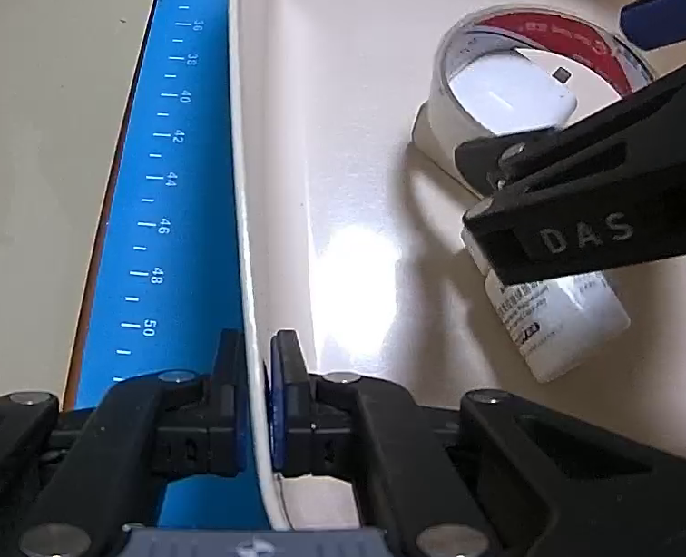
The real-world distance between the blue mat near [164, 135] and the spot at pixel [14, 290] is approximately 535 mm.
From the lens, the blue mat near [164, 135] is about 255 mm away.
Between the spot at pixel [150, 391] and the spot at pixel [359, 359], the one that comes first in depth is the spot at pixel [150, 391].
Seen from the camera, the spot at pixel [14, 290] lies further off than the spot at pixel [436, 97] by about 459 mm.
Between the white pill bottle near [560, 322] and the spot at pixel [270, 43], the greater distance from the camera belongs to the spot at pixel [270, 43].
